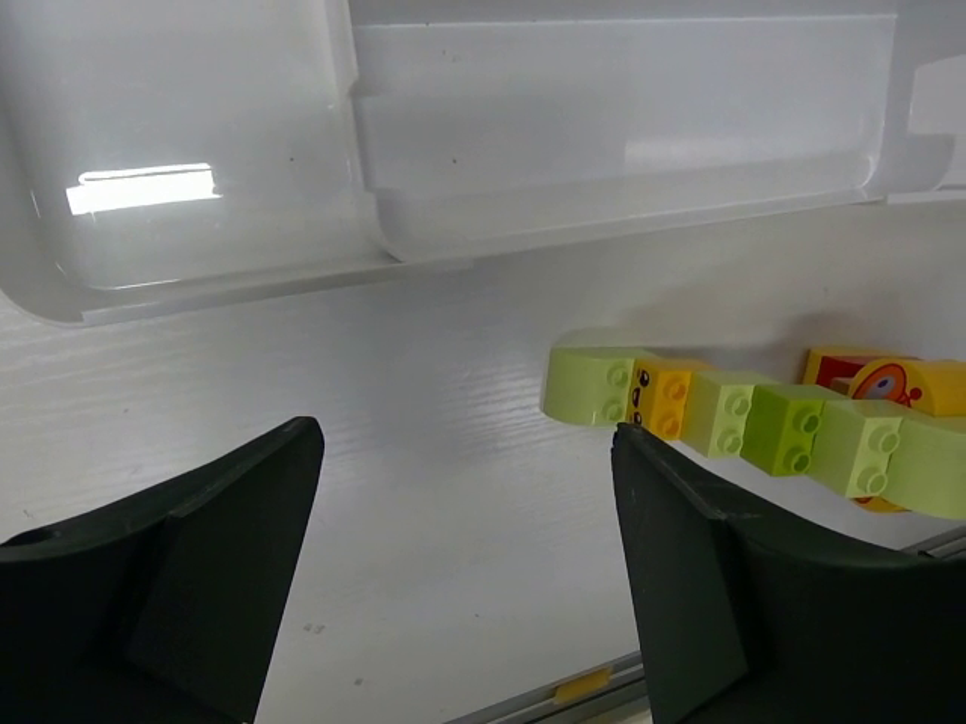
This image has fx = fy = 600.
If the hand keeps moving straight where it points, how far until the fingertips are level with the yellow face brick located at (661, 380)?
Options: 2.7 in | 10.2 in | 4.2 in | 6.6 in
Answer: 2.7 in
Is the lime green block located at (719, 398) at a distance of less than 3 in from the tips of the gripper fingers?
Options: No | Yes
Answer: No
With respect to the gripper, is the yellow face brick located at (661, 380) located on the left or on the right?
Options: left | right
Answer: right
